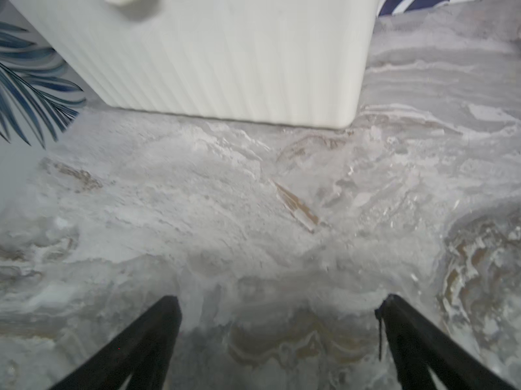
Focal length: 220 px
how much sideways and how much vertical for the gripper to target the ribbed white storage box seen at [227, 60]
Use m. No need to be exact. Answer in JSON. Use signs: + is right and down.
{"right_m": -0.04, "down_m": -0.09}
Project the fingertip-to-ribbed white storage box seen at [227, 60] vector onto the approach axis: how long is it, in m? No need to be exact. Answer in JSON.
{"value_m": 0.13}
